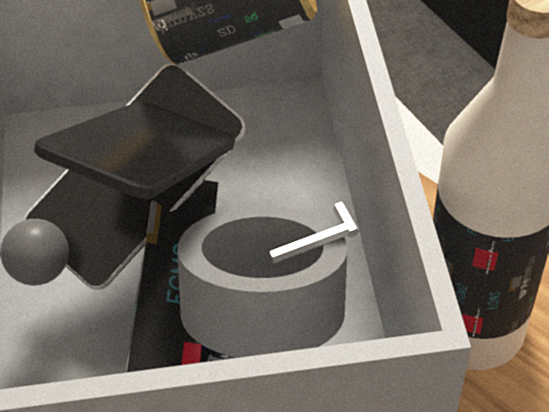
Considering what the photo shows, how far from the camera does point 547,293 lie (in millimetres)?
782

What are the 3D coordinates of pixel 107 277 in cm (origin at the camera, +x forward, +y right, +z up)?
(72.9, -11.4, -4.9)

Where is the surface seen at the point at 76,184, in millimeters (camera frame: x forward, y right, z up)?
(741, -138, 15)

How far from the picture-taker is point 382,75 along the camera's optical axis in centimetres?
68.9

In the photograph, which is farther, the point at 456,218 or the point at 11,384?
the point at 11,384

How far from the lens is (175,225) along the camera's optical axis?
731 millimetres

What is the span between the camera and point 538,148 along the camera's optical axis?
0.587m

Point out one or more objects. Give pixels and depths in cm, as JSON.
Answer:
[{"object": "phone", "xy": [135, 148], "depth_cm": 64.4}]

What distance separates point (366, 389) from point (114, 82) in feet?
1.401

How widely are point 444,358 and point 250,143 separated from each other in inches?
14.35

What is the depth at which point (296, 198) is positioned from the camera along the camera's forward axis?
0.843 metres

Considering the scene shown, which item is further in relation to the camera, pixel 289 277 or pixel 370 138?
pixel 370 138

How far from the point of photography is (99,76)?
2.932 feet

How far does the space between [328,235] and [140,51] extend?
0.985 ft

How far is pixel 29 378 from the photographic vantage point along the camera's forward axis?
2.439 ft

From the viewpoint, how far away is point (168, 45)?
2.407 feet

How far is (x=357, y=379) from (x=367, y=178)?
216 mm

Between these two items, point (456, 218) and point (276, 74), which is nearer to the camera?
point (456, 218)
